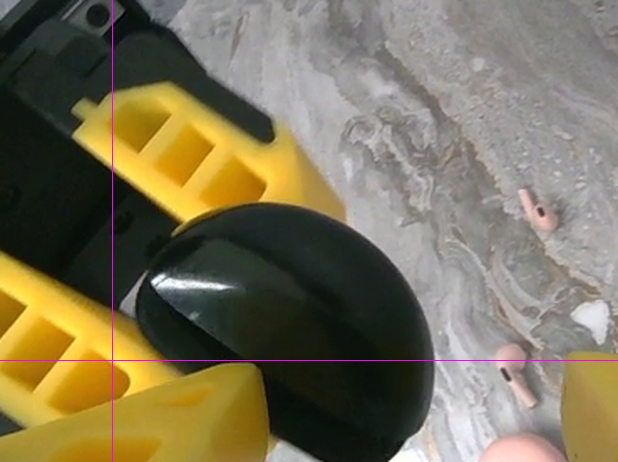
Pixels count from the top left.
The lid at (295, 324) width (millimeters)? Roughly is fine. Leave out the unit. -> 24
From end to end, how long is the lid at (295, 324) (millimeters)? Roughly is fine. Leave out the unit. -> 46
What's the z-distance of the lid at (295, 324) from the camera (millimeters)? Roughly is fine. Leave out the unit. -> 92
